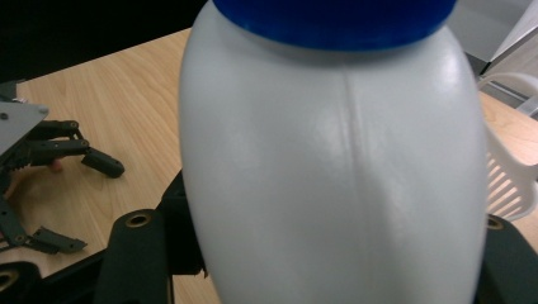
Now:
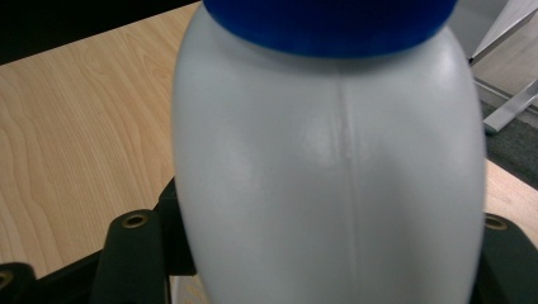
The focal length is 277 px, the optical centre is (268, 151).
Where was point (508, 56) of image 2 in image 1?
[523, 61]
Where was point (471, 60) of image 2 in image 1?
[489, 63]
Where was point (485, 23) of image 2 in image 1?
[503, 29]
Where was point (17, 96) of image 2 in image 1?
[156, 70]
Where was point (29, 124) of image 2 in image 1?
[175, 90]
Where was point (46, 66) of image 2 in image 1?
[170, 48]
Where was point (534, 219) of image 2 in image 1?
out of view
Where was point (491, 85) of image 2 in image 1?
[508, 87]
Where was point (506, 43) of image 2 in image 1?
[521, 50]
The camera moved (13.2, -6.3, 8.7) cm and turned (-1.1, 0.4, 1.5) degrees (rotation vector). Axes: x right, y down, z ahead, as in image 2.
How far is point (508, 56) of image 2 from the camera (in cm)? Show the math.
In image 1: (523, 61)
Lens distortion: small
Without the rotation = (523, 61) rotated by (1.1, -0.4, -1.5) degrees = (519, 49)
Parallax in x = 519 − 508 = 11 px
Pixels from centre = 519 − 268 = 251 px
Depth = (focal length × move right − pixels from centre × move ahead) ÷ parallax = (277 × 13.2 − 251 × 8.7) ÷ 11 = (3656.4 − 2183.7) ÷ 11 = 1472.7 ÷ 11 = 133.9 cm
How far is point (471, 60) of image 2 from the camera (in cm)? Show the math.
In image 1: (489, 63)
Lens distortion: small
Without the rotation = (489, 63) rotated by (1.1, -0.4, -1.5) degrees = (485, 52)
Parallax in x = 485 − 471 = 14 px
Pixels from centre = 485 − 268 = 217 px
Depth = (focal length × move right − pixels from centre × move ahead) ÷ parallax = (277 × 13.2 − 217 × 8.7) ÷ 14 = (3656.4 − 1887.9) ÷ 14 = 1768.5 ÷ 14 = 126.3 cm
